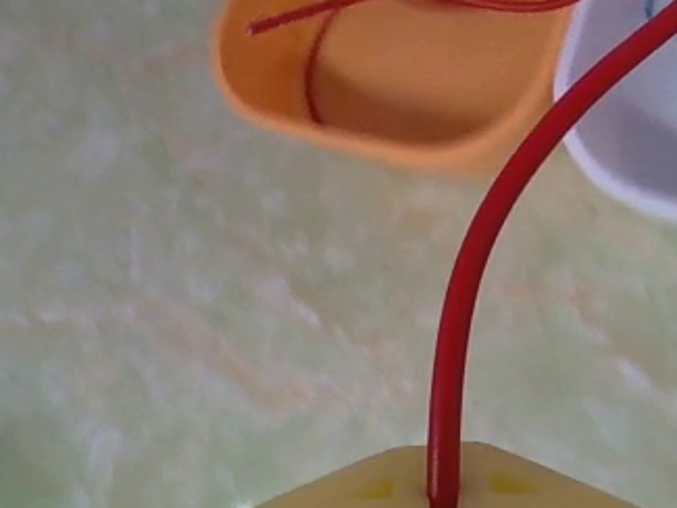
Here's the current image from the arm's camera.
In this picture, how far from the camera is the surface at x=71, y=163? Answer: 0.480 m
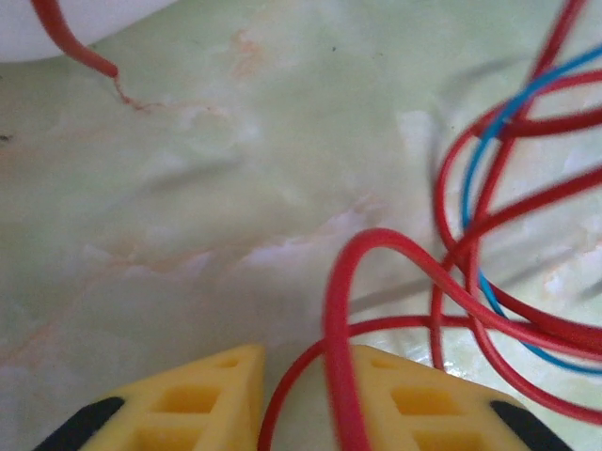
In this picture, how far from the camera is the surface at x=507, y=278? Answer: 0.114 m
